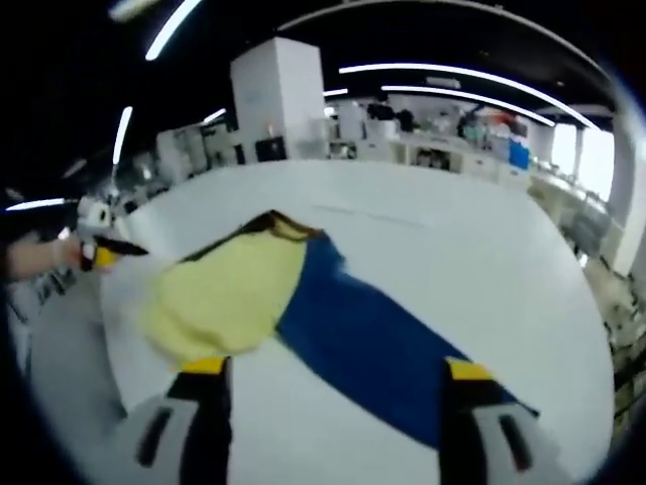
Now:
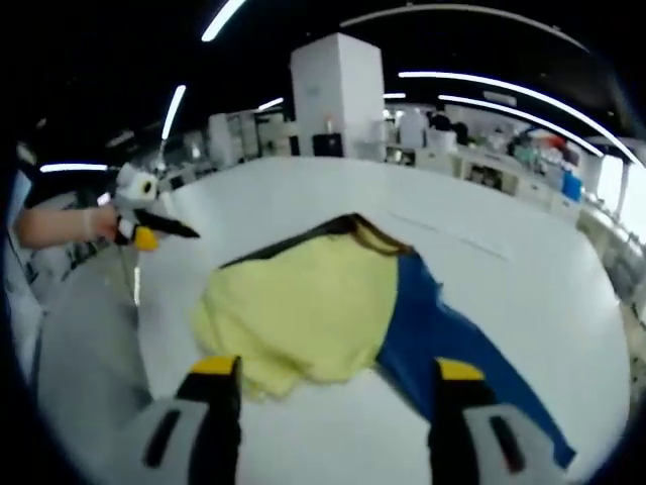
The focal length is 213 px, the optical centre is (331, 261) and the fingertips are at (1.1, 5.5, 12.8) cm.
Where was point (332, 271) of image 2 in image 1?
[248, 262]
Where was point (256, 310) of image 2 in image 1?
[185, 302]
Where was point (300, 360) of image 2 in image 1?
[218, 337]
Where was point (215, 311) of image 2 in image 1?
[160, 312]
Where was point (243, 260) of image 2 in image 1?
[177, 264]
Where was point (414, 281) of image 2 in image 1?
[318, 259]
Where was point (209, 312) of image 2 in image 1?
[157, 314]
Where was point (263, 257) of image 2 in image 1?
[193, 259]
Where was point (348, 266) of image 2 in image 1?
[262, 256]
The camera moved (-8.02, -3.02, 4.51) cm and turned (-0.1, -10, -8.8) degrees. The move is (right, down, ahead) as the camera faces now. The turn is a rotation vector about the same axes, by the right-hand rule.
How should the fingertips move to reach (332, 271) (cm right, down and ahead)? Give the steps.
Match in image 1: (248, 262)
Lens distortion: too large to triangulate
Depth ≈ 31.1 cm
Right of the camera = (x - centre x) × depth / focal length = (332 - 331) × 31.1 / 213 = 0.1 cm
Down from the camera = (y - centre y) × depth / focal length = (271 - 261) × 31.1 / 213 = 1.5 cm
From the fingertips = (right, down, depth) - fingertips = (0.1, 1.5, 31.1) - (1.1, 5.5, 12.8) = (-1.0, -4.0, 18.3) cm
Would closing now pinch that exact spot? no
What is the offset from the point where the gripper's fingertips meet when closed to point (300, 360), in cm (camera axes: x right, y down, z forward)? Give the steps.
Match in image 1: (218, 337)
Lens distortion: too large to triangulate
Depth ≈ 19.7 cm
Right of the camera ≈ -3.2 cm
Down from the camera ≈ 10.0 cm
From the fingertips = (right, down, depth) - fingertips = (-3.2, 10.0, 19.7) - (1.1, 5.5, 12.8) = (-4.3, 4.5, 6.9) cm
Would closing now pinch that exact spot? no
